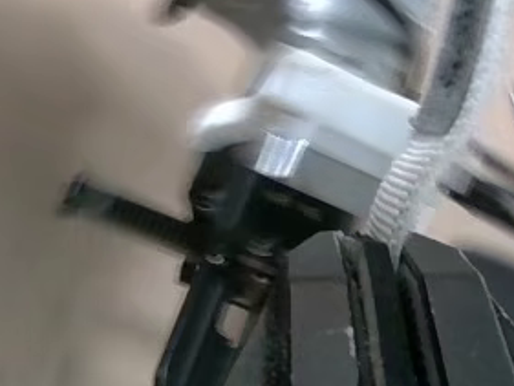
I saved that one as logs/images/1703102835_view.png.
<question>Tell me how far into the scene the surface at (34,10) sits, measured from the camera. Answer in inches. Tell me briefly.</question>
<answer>The camera is 12.8 in from the surface at (34,10).</answer>
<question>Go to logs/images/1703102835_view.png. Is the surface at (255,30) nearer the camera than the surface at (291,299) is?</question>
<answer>no</answer>
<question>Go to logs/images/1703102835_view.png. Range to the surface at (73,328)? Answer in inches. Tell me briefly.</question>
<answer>The camera is 9.2 in from the surface at (73,328).</answer>
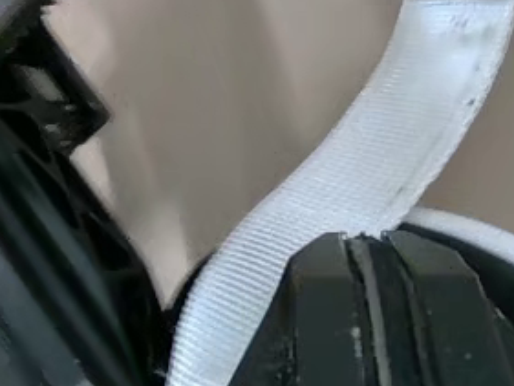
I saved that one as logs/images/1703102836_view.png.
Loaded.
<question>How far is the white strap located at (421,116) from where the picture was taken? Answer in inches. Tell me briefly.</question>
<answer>Somewhere near 4.4 in.</answer>
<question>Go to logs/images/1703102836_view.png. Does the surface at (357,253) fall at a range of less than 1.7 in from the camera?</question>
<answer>no</answer>
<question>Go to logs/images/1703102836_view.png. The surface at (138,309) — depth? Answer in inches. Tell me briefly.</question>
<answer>It's roughly 4.6 in from the lens.</answer>
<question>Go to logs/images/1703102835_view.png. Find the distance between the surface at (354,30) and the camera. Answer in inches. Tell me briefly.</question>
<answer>8.6 in, roughly.</answer>
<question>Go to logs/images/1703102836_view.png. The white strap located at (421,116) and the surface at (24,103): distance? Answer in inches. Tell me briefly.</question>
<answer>I'd say 2.8 in.</answer>
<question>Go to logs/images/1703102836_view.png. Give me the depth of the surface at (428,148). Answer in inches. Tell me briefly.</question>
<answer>I'd estimate 4.2 in.</answer>
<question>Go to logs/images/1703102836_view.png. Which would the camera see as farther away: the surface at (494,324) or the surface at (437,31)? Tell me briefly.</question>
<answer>The more distant is the surface at (437,31).</answer>
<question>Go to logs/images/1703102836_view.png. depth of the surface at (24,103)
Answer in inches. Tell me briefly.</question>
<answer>The camera is 5.3 in from the surface at (24,103).</answer>
